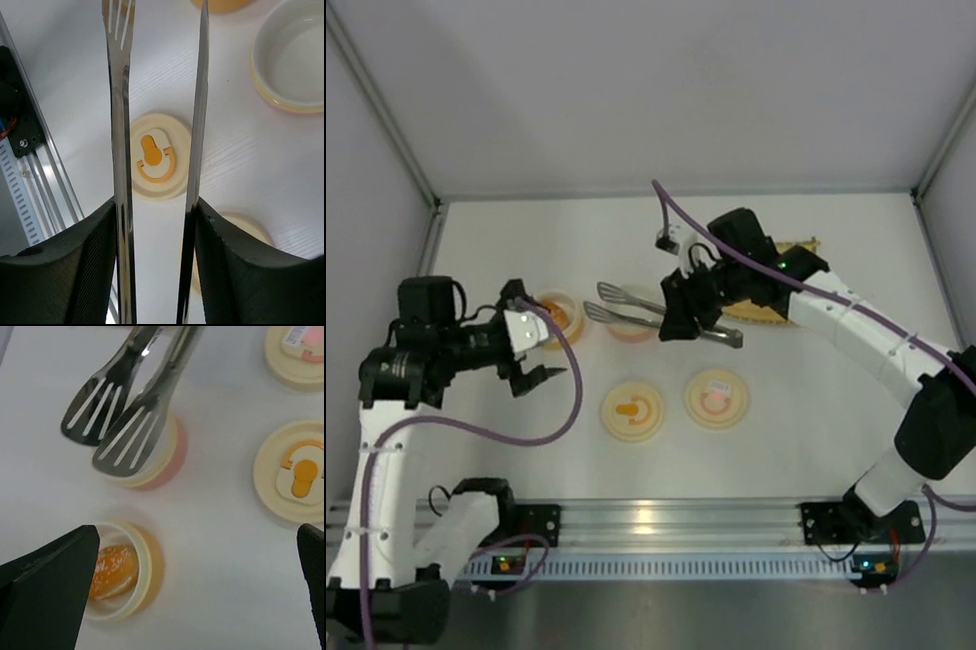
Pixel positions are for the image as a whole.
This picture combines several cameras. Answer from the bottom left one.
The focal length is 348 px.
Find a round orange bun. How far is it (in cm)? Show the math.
Location: (110, 572)
Edges: (110, 597), (122, 545)
Apparent span = √((122 - 110)² + (597 - 545)²) = 53 px
Real span ≈ 6.3 cm
Depth = focal length · real span / apparent span = 348 · 6.3 / 53 = 41.4 cm
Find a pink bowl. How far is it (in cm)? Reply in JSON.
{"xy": [160, 461], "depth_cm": 39.8}
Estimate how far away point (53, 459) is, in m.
0.517
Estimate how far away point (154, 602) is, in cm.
41.7
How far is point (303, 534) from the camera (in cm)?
14.4
